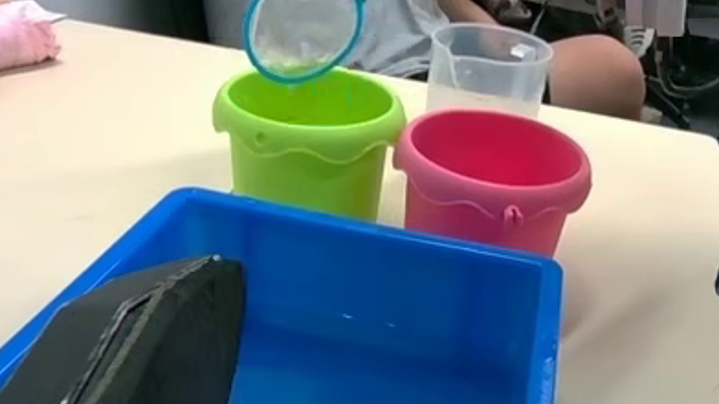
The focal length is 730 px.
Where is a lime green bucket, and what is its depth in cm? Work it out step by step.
Position in the image: (310, 140)
Edges: (213, 114), (383, 152)
Apparent size = √((383 − 213)² + (152 − 114)²) = 174 px
True size ≈ 10.6 cm
Distance from the camera = focal length × true size / apparent size = 730 × 10.6 / 174 = 44.5 cm
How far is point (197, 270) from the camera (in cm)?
8.4
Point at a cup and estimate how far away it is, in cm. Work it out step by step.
Position in the image: (486, 67)
Edges: (432, 65), (548, 72)
Apparent size = √((548 − 432)² + (72 − 65)²) = 116 px
True size ≈ 8.9 cm
Distance from the camera = focal length × true size / apparent size = 730 × 8.9 / 116 = 56.0 cm
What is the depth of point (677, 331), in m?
0.44
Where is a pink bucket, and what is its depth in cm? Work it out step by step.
Position in the image: (474, 195)
Edges: (395, 159), (588, 196)
Apparent size = √((588 − 395)² + (196 − 159)²) = 197 px
True size ≈ 11.2 cm
Distance from the camera = focal length × true size / apparent size = 730 × 11.2 / 197 = 41.5 cm
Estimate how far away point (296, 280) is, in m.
0.37
